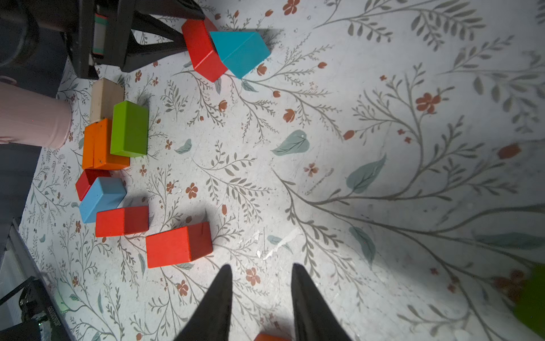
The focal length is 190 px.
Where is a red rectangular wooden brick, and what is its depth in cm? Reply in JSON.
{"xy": [178, 245], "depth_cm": 17.3}
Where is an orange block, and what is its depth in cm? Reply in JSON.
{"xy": [88, 161], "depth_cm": 26.2}
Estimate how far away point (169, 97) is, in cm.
24.7
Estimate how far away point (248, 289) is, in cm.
17.0
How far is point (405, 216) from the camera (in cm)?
12.6
